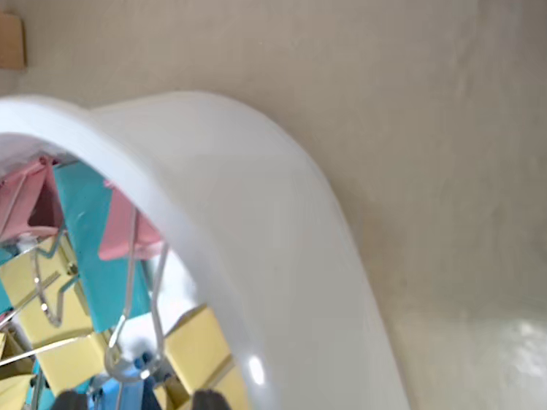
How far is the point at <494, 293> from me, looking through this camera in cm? 12.3cm
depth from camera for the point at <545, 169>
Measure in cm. 11.0cm
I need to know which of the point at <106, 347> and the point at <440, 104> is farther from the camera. The point at <106, 347>
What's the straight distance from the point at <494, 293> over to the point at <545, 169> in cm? 2.7cm
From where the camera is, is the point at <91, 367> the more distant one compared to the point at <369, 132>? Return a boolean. True
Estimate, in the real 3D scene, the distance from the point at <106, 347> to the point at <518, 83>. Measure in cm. 13.1cm
